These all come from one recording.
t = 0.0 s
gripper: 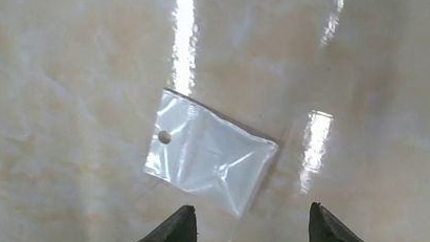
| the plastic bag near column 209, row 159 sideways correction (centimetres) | 2.6 to the left |
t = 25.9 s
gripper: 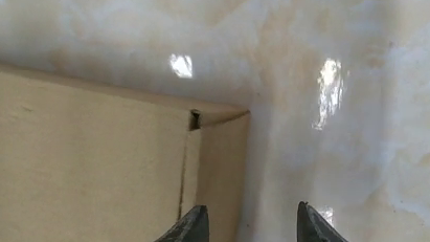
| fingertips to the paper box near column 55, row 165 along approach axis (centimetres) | 2.5 |
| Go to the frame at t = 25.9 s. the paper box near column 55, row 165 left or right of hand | left |
